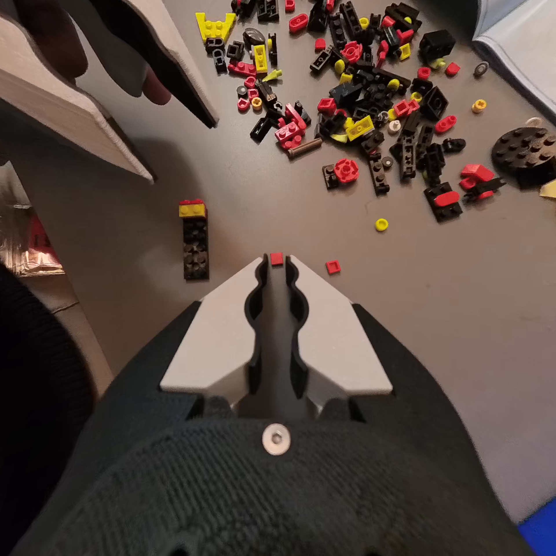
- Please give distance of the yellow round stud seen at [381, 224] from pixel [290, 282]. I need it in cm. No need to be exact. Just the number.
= 8
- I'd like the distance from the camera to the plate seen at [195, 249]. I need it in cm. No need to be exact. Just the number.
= 16
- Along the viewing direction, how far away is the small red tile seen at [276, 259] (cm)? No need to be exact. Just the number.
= 15
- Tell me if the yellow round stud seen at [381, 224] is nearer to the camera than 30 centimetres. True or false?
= true
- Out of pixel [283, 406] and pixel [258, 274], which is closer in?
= pixel [258, 274]
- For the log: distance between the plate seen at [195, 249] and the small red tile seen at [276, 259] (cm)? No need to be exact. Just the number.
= 5
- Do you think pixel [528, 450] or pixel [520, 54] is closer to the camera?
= pixel [528, 450]
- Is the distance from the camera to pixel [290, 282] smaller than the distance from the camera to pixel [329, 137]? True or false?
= true
